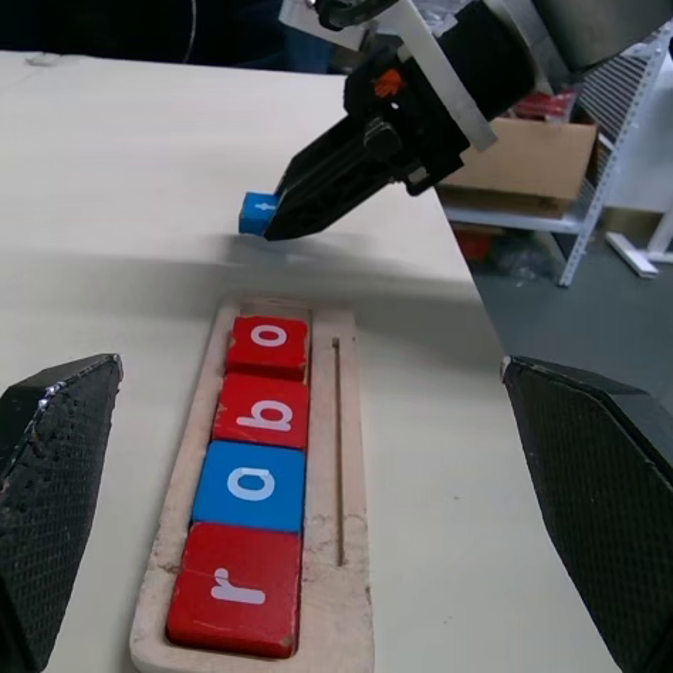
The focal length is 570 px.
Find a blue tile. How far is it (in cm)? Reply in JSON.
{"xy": [253, 484], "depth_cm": 16.9}
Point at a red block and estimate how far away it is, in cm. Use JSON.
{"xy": [234, 602], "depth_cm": 13.9}
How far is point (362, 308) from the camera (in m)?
0.270
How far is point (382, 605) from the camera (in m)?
0.150
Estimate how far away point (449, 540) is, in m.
0.169
